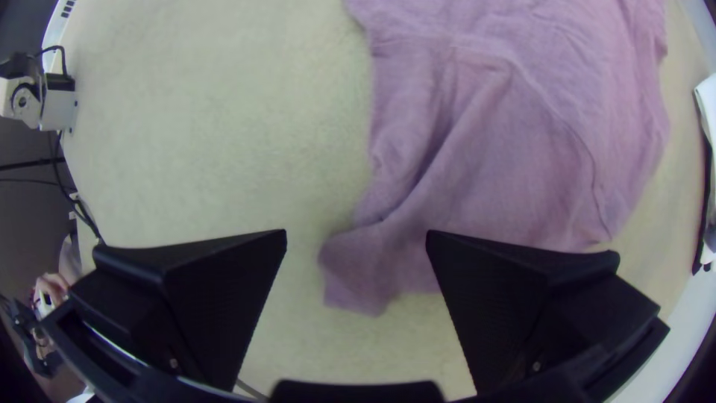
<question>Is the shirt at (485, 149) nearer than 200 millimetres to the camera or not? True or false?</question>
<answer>True.</answer>
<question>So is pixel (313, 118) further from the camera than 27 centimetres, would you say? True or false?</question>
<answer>False.</answer>
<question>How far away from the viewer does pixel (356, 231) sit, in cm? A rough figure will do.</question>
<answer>Roughly 13 centimetres from the viewpoint.</answer>
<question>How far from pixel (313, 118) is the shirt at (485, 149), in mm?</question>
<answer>I'd say 89 millimetres.</answer>
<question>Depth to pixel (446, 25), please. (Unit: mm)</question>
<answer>Roughly 113 millimetres from the viewpoint.</answer>
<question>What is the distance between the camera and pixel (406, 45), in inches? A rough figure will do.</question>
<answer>Around 5 inches.</answer>
